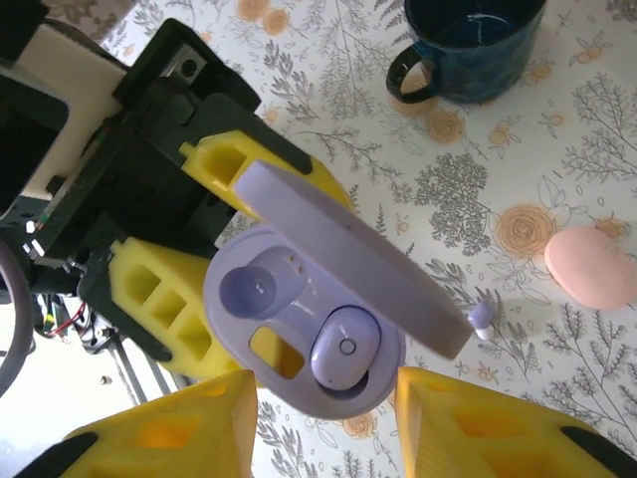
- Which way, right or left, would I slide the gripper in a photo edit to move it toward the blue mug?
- Right
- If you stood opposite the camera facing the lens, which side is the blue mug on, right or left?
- Left
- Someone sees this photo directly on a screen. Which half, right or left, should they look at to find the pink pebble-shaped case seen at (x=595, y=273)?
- Right
